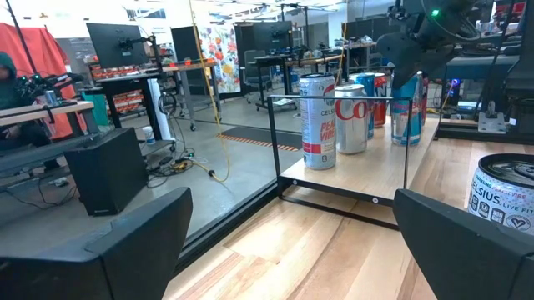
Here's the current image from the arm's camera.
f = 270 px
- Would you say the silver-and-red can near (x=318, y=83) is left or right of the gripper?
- Right.
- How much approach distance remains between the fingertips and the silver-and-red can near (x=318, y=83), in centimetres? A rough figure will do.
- Approx. 35 centimetres.
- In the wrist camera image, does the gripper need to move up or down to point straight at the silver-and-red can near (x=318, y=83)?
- Up.
